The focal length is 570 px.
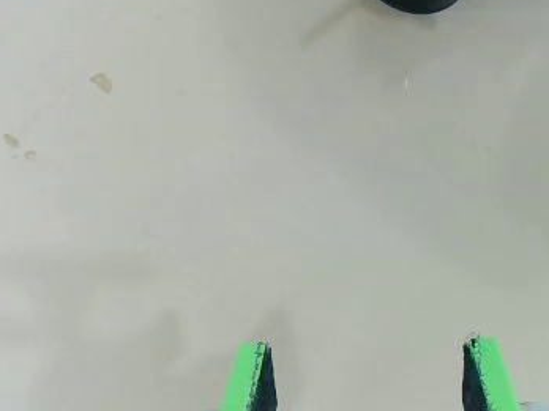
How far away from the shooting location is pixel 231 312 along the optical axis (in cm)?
30.5

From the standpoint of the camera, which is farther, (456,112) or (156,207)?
(456,112)

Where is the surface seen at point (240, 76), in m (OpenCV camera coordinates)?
(-0.019, -0.070, 0.306)

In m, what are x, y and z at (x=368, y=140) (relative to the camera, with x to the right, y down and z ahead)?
(0.052, -0.036, 0.317)

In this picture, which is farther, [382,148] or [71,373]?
[382,148]

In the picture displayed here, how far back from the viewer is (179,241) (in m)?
0.301

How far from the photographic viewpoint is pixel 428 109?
322 mm

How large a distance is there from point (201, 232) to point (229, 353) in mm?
68

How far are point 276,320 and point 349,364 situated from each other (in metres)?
0.050

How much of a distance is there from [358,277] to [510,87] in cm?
15.3

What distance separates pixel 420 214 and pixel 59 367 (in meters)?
0.221

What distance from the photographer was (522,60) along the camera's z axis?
33.2 cm

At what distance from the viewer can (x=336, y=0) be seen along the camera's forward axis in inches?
12.35

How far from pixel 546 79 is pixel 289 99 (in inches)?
6.73

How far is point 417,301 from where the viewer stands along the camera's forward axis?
1.053ft

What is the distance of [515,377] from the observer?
0.332 meters

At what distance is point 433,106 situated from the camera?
32.3cm

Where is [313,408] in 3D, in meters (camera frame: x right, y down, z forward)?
(0.020, 0.116, 0.311)

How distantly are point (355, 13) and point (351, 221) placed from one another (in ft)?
0.395

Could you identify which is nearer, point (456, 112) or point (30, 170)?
point (30, 170)

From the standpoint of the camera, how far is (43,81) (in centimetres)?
28.9
